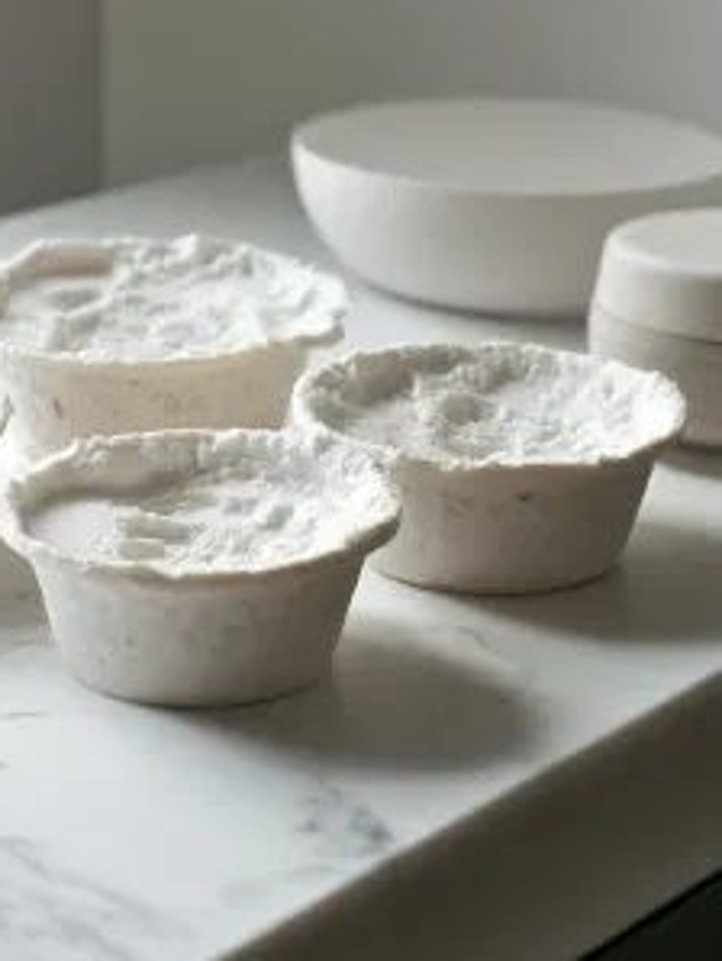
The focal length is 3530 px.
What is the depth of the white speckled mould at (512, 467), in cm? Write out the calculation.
Edges: (292, 421), (685, 421)
True size ≈ 11.8 cm
Size in pixels = 685 − 292 = 393 px
Depth = focal length × true size / size in pixels = 3530 × 11.8 / 393 = 106.0 cm
